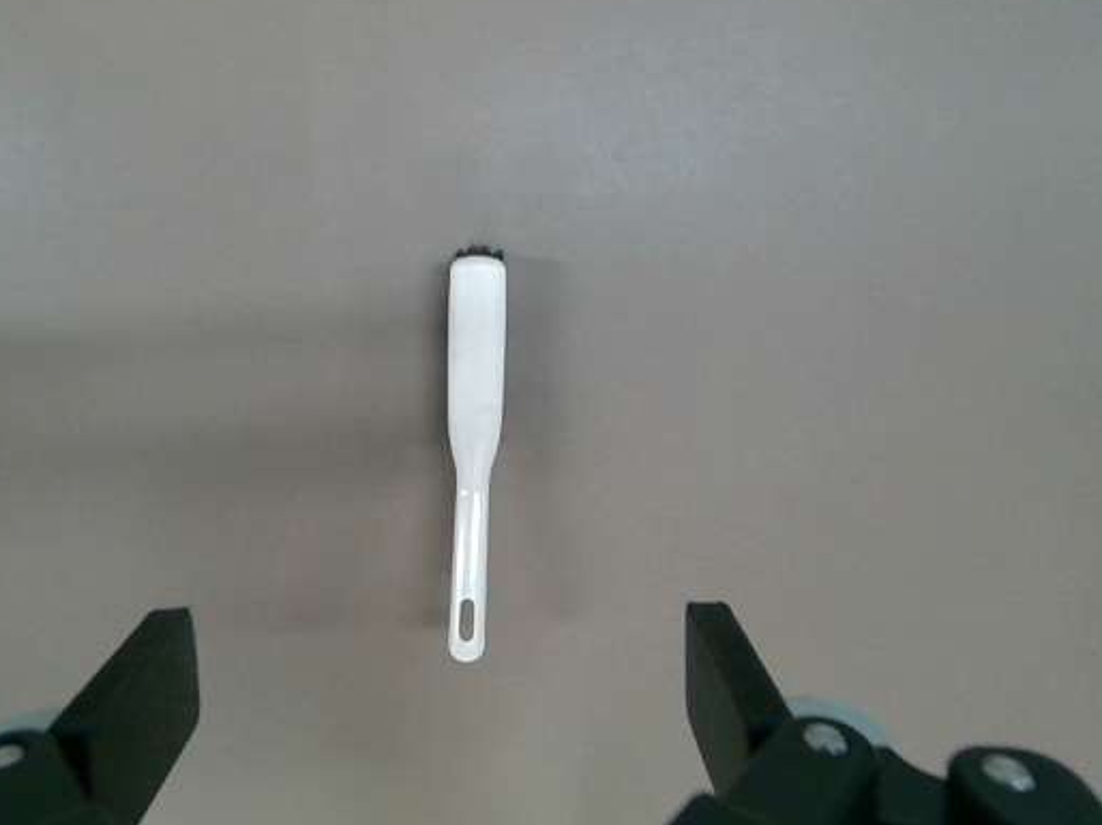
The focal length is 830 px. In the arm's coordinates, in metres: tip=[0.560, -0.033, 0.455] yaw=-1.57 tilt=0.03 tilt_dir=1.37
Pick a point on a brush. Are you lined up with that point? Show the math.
Brush: at (477, 378)
Going straight down, the gripper lands at: (489, 338)
Gap right in the image ≈ -0.009 m
Gap up in the image ≈ -0.027 m
Image right, in the arm's axes = (cos(yaw), sin(yaw)) = (cos(-1.57), sin(-1.57)) = (0.001, -1.000)
Image up, in the arm's axes = (-sin(yaw), cos(yaw)) = (1.000, 0.001)
Move = gap right × image right + gap up × image up = -0.009 × (0.001, -1.000) + (-0.027) × (1.000, 0.001) = (-0.027, 0.009) m
New position = tip + move = (0.560, -0.033) + (-0.027, 0.009) = (0.533, -0.024) m
Length of the move = √((-0.027)² + 0.009²) = 0.028 m
Lined up (within 0.02 m)? 0.028 ≥ 0.02, so no
